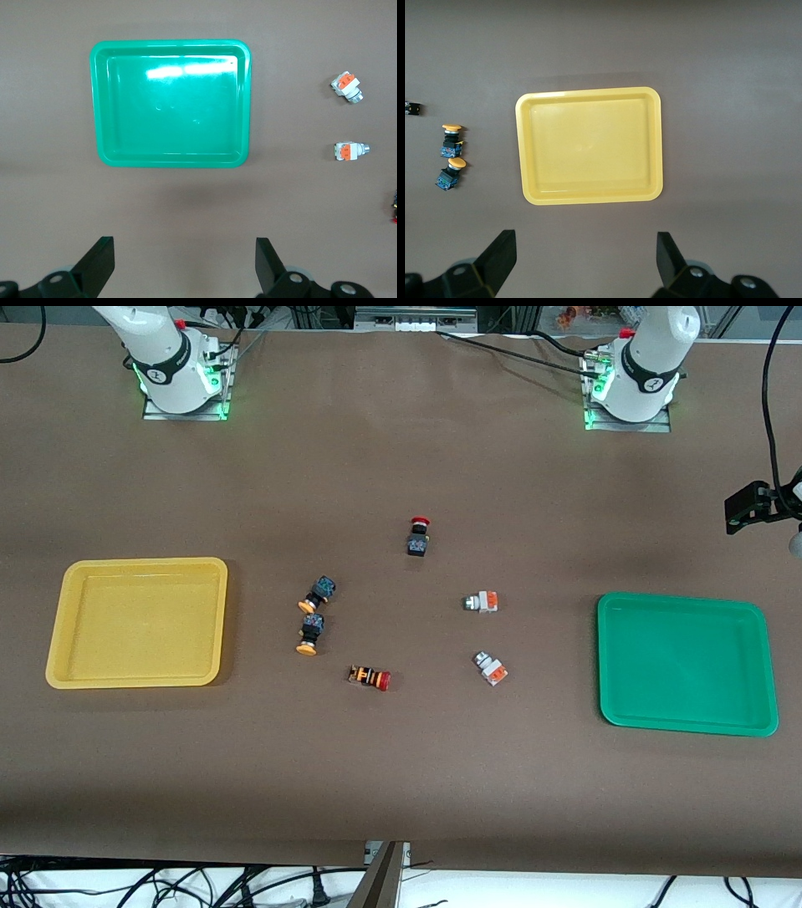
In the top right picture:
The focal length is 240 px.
* **the yellow tray @ x=589, y=145 real width:** 33.3 centimeters.
